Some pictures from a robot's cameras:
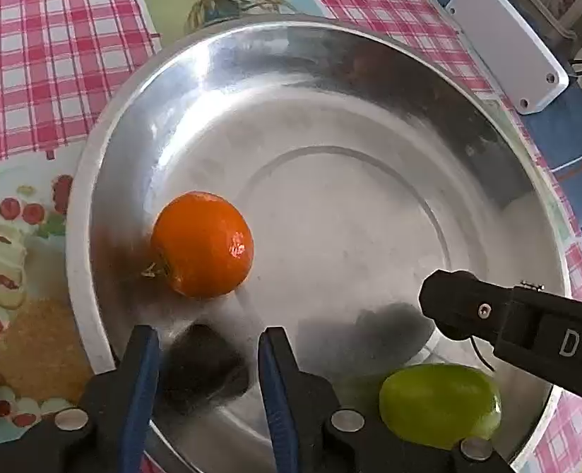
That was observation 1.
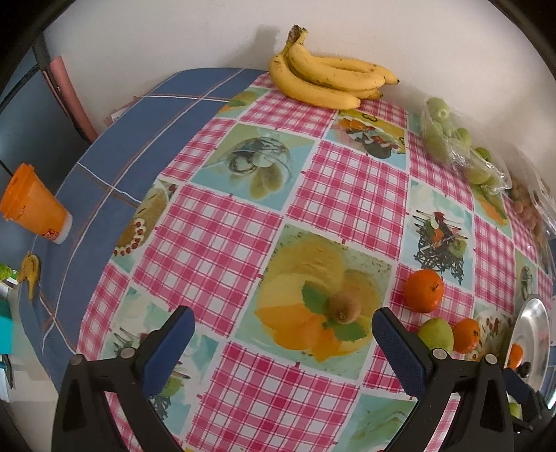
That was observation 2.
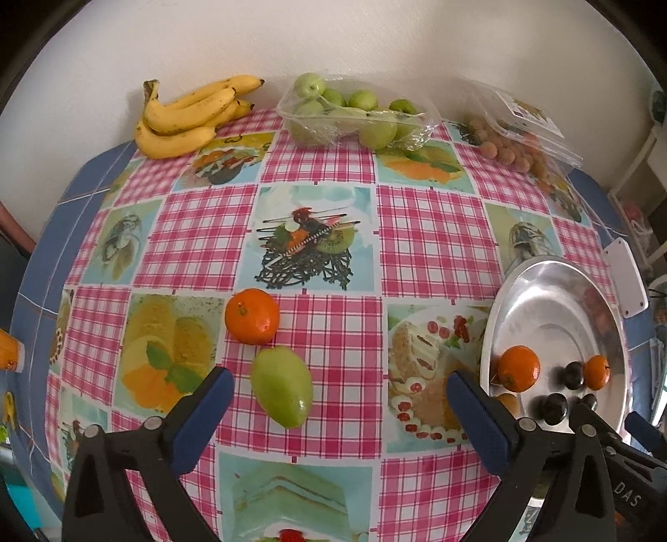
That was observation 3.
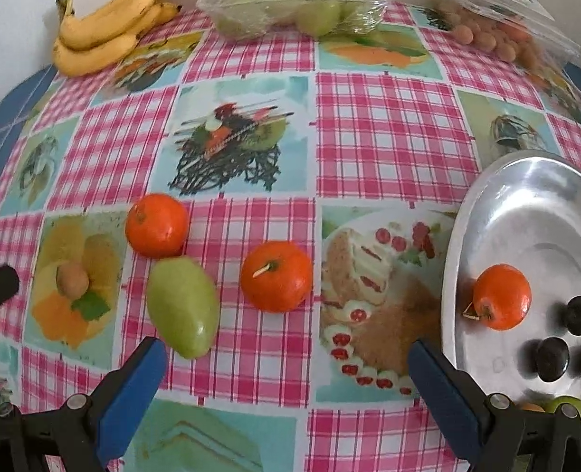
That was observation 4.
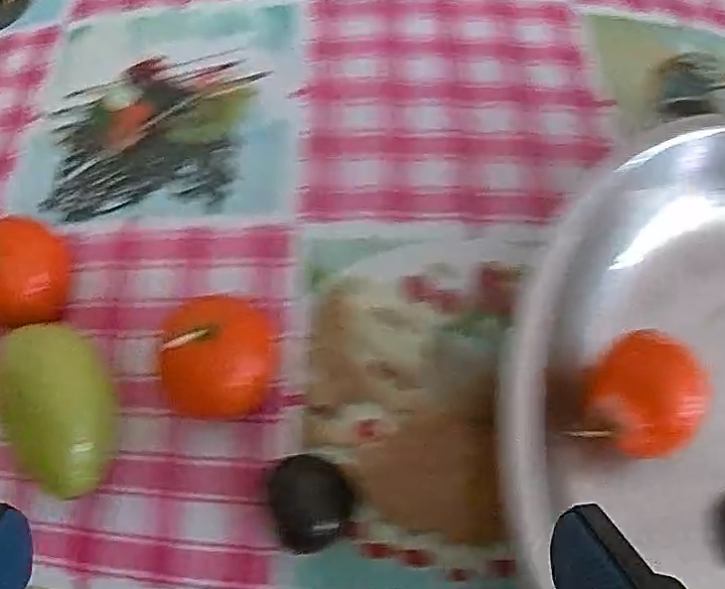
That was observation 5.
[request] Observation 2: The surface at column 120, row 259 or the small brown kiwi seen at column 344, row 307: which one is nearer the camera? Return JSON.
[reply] {"value": "small brown kiwi seen at column 344, row 307"}
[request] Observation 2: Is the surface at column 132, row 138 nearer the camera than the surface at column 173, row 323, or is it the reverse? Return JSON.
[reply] {"value": "surface at column 173, row 323"}
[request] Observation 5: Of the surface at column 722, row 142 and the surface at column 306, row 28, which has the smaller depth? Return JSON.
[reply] {"value": "surface at column 722, row 142"}
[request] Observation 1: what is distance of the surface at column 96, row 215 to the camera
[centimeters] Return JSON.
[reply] {"value_cm": 12.8}
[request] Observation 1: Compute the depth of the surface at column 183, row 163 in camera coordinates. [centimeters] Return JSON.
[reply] {"value_cm": 17.5}
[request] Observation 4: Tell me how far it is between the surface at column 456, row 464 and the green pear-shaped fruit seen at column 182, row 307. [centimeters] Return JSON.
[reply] {"value_cm": 18.0}
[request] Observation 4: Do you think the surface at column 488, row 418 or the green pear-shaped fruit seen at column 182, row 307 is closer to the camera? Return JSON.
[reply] {"value": "surface at column 488, row 418"}
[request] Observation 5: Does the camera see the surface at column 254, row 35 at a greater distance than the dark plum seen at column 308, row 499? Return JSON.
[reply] {"value": true}
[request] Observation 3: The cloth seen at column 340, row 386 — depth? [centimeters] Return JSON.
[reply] {"value_cm": 17.1}
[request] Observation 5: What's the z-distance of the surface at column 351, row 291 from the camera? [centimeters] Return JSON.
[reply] {"value_cm": 19.9}
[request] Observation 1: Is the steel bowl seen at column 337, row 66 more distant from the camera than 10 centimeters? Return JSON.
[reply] {"value": true}
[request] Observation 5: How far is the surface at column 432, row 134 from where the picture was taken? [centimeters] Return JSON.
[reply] {"value_cm": 22.5}
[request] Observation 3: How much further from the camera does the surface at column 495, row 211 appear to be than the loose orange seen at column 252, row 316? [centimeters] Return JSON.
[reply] {"value_cm": 7.7}
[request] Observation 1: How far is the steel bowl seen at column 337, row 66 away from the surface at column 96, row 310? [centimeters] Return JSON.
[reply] {"value_cm": 16.8}
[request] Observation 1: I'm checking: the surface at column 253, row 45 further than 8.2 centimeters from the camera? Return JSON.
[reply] {"value": true}
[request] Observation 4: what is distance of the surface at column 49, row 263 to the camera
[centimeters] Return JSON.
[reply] {"value_cm": 18.0}
